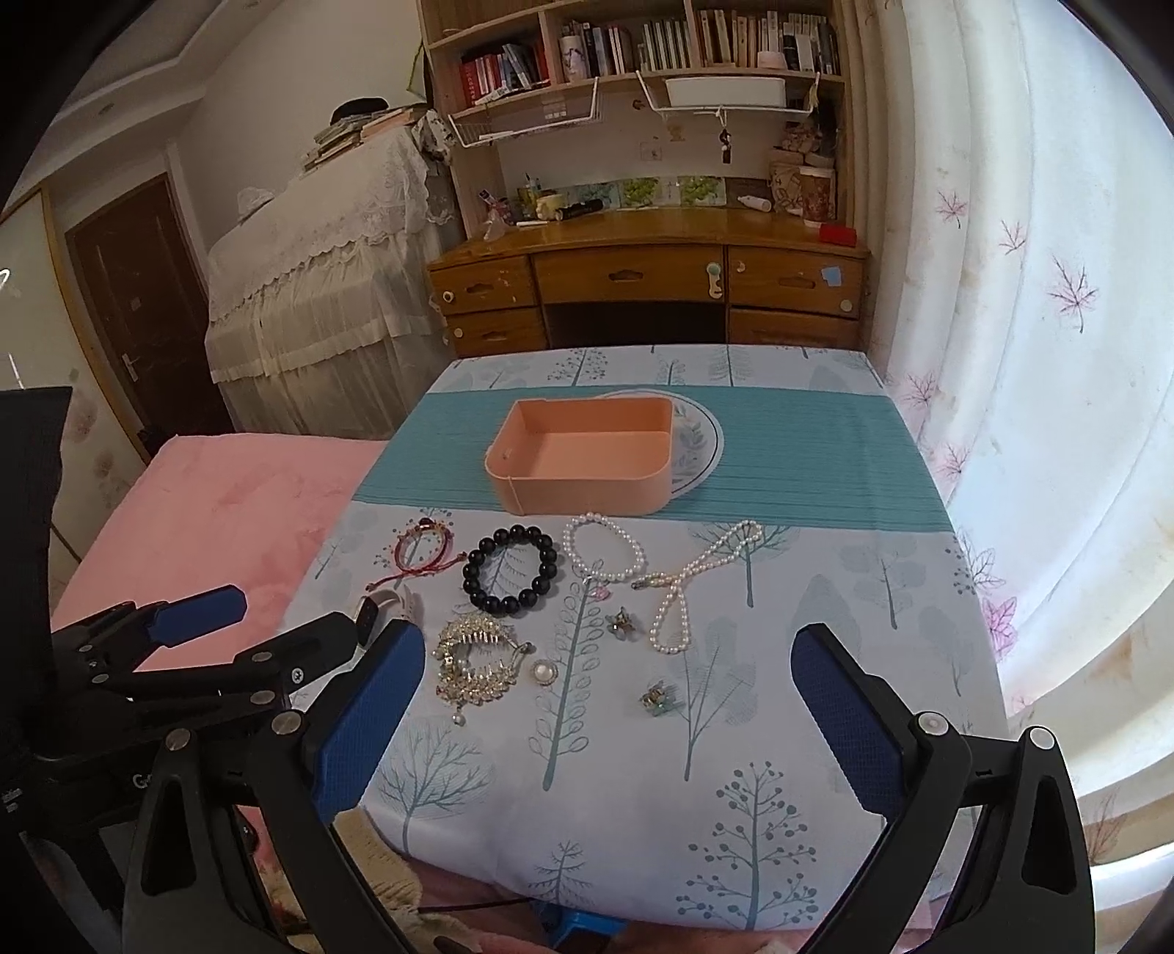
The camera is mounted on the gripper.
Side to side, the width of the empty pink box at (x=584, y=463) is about 19 centimetres.
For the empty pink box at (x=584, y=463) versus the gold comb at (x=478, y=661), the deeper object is the empty pink box.
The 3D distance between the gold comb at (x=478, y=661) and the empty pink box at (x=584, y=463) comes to 24 centimetres.
